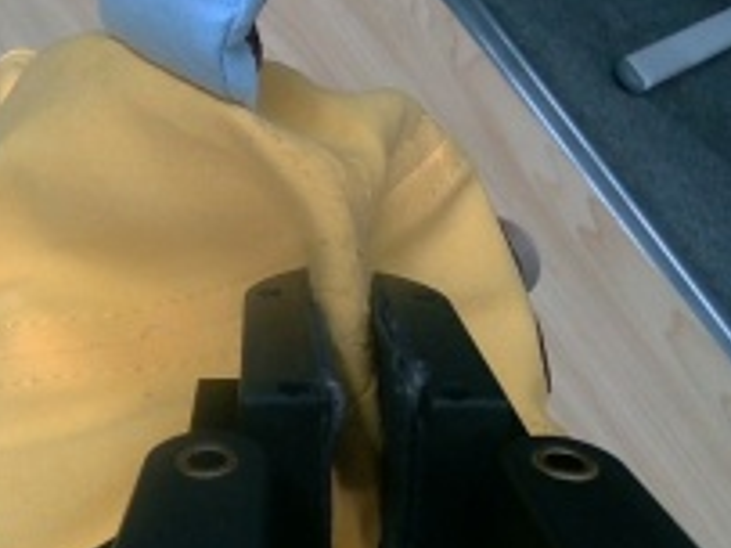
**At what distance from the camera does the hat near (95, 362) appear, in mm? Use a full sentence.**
The hat near (95, 362) is at a depth of 122 mm.

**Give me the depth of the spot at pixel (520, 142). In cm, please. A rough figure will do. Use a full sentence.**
Measured from the camera, the spot at pixel (520, 142) is 48 cm away.

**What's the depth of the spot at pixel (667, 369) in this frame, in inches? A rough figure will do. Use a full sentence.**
From where the picture was taken, the spot at pixel (667, 369) is about 18 in away.

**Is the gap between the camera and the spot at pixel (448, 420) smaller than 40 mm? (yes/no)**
no

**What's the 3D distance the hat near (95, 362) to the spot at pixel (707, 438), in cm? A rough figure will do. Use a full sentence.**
The Euclidean distance from the hat near (95, 362) to the spot at pixel (707, 438) measures 40 cm.

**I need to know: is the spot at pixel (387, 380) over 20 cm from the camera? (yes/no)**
no

